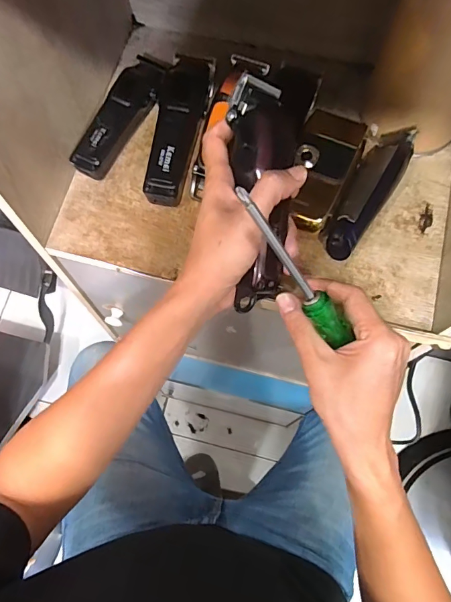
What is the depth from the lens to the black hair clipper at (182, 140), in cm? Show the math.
Edge pixels: (192, 57), (163, 206)
Actual size parallel to the image plane: about 15.1 cm
Apparent size = sqrt((192 - 163)^2 + (206 - 57)^2) = 152 px
Focal length: about 410 px
Distance = focal length * actual size / apparent size = 410 * 15.1 / 152 = 40.7 cm
